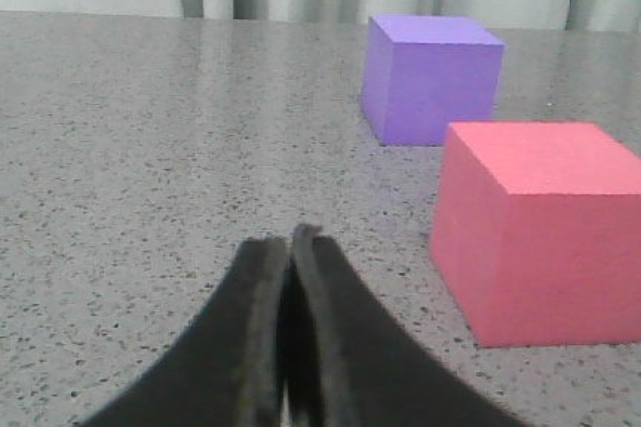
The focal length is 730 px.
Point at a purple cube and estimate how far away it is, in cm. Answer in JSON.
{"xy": [431, 67], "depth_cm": 38.7}
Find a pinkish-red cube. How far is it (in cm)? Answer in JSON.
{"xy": [557, 223], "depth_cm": 23.3}
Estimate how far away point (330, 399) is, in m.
0.073
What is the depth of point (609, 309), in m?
0.248
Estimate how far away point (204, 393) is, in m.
0.072
